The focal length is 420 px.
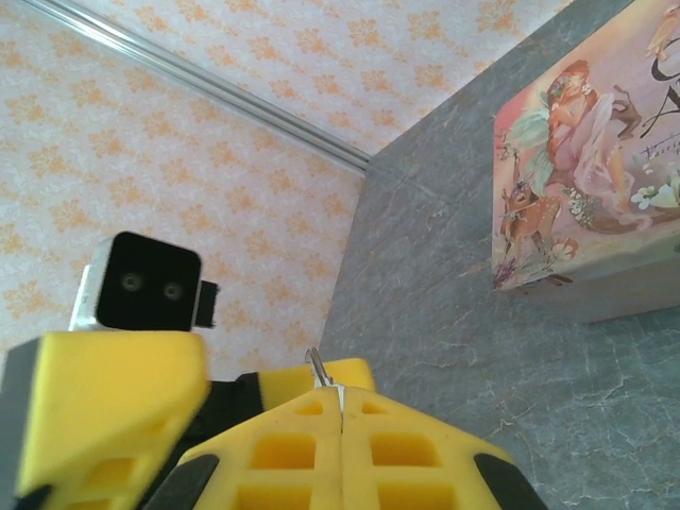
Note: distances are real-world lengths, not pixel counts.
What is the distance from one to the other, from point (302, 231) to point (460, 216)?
40.9cm

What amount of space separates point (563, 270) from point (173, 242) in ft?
2.152

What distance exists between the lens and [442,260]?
1.664 ft

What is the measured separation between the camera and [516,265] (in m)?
0.279

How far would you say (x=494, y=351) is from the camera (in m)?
0.382

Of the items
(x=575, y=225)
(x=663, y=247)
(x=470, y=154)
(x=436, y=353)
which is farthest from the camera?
(x=470, y=154)

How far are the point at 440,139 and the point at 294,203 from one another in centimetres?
34.1

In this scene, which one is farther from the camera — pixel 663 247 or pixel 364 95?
pixel 364 95

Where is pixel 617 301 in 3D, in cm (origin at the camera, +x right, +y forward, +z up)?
(17.6, 26.4, -3.2)

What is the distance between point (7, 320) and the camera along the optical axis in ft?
2.004

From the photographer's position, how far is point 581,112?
0.275 meters

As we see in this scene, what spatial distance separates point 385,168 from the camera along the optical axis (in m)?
0.785

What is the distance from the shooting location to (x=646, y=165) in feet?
0.725

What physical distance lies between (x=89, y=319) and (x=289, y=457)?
0.431ft

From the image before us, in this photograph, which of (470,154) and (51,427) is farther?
(470,154)

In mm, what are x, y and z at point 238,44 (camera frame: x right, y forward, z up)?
(-182, 710, 357)

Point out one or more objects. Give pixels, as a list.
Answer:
- key (316, 367)

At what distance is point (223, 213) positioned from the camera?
785 millimetres
